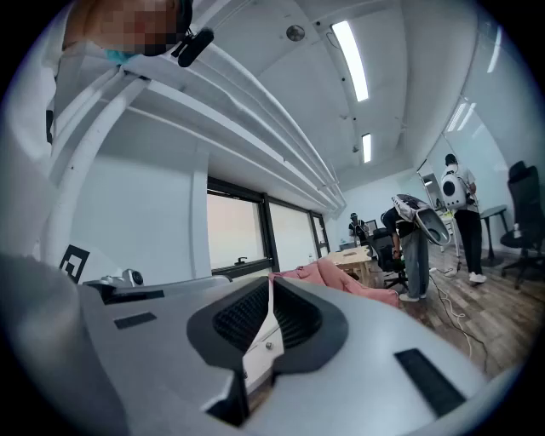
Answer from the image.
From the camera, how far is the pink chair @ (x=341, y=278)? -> 0.94 m
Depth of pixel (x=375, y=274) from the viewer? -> 2.32 m
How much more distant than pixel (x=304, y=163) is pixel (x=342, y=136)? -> 1.09 m
